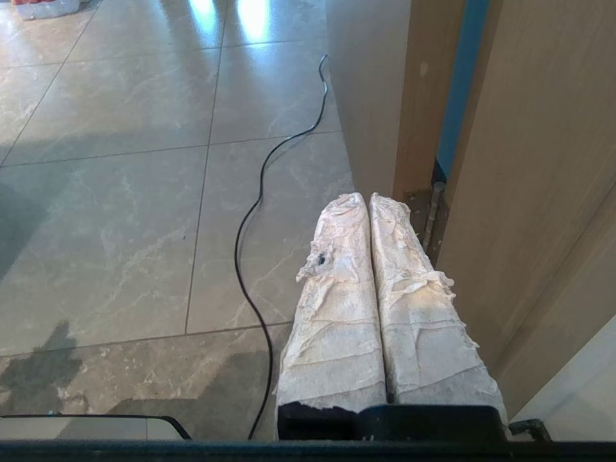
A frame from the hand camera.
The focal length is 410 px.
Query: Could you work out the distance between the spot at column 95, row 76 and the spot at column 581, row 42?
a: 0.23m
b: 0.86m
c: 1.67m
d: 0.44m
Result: c
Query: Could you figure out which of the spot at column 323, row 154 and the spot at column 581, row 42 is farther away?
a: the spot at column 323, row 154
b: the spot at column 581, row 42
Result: a
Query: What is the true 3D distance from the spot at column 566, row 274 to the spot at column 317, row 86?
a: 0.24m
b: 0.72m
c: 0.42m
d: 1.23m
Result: d
